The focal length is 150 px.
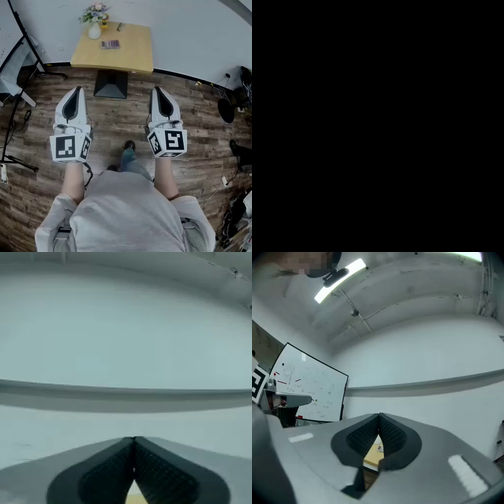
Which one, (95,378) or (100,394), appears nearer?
(95,378)

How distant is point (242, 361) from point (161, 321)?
1.021 m

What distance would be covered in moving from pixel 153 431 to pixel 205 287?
2098 millimetres

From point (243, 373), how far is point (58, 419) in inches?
69.62

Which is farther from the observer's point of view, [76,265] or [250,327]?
[250,327]

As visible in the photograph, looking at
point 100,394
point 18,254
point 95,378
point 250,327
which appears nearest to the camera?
point 95,378

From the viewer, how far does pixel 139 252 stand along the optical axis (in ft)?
4.572

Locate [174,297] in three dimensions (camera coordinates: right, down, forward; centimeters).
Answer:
(58.4, -94.8, 157.1)

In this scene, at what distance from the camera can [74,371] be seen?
0.994 m

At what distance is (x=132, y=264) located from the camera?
5.057 feet

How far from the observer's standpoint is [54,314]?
1.135 metres

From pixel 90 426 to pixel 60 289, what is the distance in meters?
1.297

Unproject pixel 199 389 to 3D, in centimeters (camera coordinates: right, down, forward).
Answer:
(59.7, 9.9, 115.5)

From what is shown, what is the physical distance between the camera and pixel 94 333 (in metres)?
1.143

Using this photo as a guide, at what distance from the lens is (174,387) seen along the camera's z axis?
1114 mm

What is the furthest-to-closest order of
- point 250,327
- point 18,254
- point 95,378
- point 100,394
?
1. point 250,327
2. point 18,254
3. point 100,394
4. point 95,378

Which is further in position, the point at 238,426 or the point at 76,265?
the point at 76,265

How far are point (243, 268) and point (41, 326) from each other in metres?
2.764

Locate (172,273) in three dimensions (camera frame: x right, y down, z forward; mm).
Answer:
(625, -1368, 1643)

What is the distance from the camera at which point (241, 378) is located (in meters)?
1.311

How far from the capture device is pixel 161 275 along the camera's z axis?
1.683 m

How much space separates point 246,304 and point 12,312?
3.307m

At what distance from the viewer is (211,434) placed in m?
1.190
